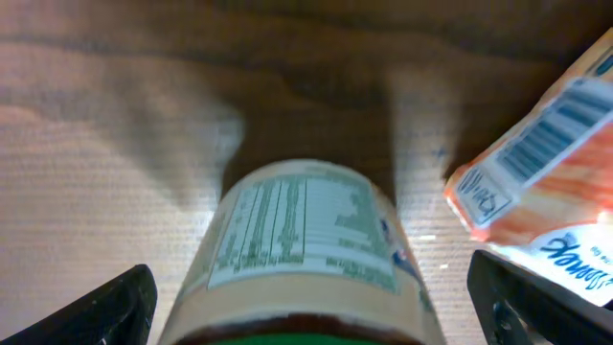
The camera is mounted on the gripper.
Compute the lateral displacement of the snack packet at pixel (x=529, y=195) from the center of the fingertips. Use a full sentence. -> The left/right gap between the gripper fingers and the snack packet at pixel (x=529, y=195) measures 2.3 inches right.
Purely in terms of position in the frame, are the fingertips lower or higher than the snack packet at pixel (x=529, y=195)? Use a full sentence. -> The fingertips are lower in the frame.
